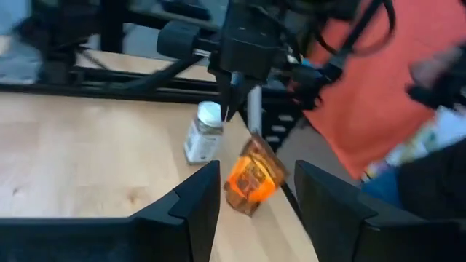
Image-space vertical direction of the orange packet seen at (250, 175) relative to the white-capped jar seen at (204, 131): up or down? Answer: Down
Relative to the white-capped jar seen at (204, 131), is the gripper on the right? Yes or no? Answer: Yes
